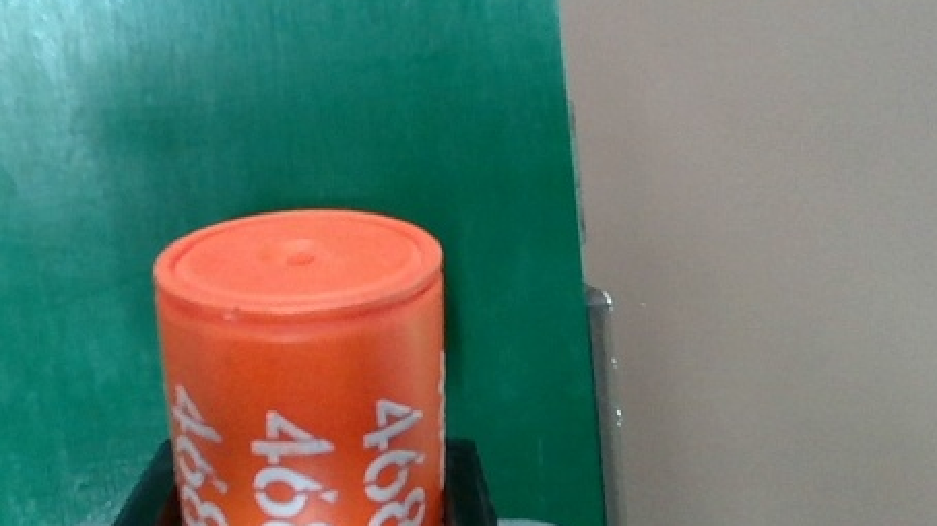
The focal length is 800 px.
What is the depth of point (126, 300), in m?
0.167
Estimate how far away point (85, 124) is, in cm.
16.2
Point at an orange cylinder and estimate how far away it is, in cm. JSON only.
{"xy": [302, 438], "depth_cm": 11.0}
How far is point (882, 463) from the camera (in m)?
0.278
